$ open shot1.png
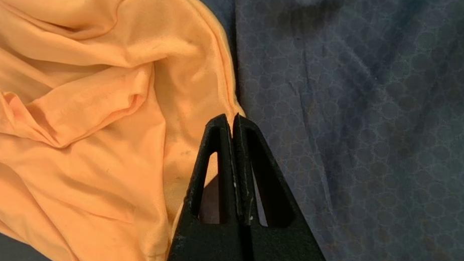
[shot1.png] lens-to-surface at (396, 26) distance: 165 mm.
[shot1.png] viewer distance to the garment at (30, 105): 214 mm.
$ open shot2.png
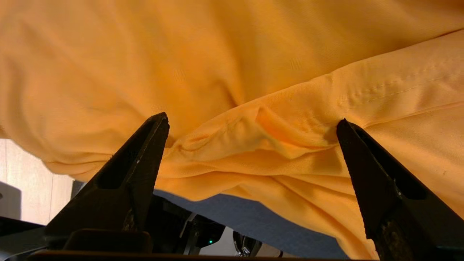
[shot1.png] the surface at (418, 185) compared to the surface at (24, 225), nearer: The surface at (418, 185).
